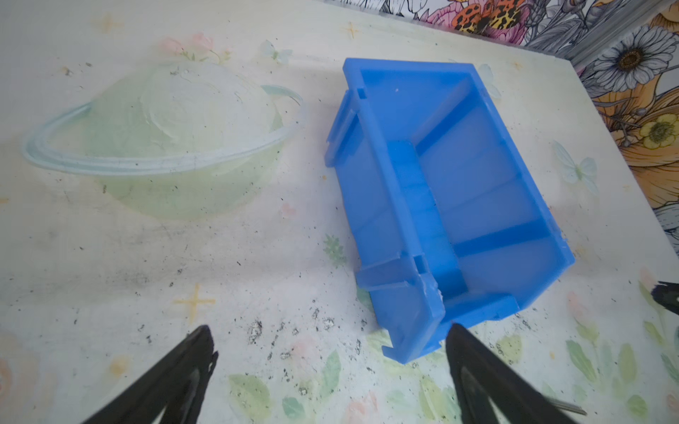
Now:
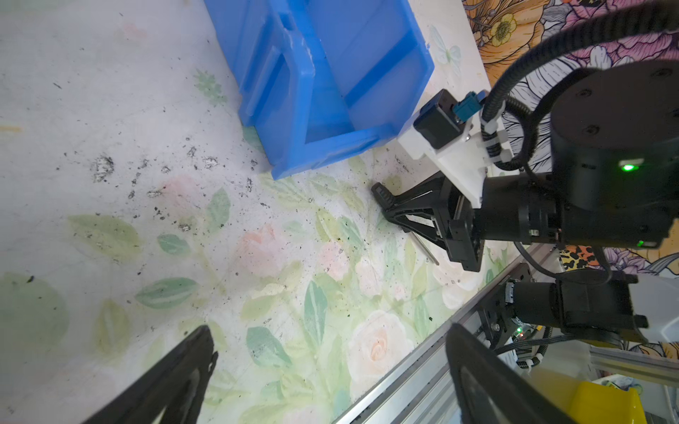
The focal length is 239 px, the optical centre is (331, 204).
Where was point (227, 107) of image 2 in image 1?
[346, 268]
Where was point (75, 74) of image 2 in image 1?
[249, 252]
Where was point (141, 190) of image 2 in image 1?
[276, 352]
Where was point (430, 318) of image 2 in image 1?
out of view
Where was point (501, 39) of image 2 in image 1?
[659, 141]
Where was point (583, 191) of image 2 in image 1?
moved
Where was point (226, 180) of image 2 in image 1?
[339, 342]
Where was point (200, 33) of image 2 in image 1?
[332, 202]
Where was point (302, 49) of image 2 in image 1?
[433, 292]
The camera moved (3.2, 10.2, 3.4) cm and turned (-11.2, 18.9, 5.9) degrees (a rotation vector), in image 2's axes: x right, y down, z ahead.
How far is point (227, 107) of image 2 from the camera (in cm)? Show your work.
In image 1: (346, 268)
Lens distortion: small, but non-square pixels can throw off triangulation
Estimated depth ≈ 22.8 cm
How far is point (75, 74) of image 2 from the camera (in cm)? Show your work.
In image 1: (249, 252)
Lens distortion: small, but non-square pixels can throw off triangulation
Estimated depth ≈ 17.4 cm
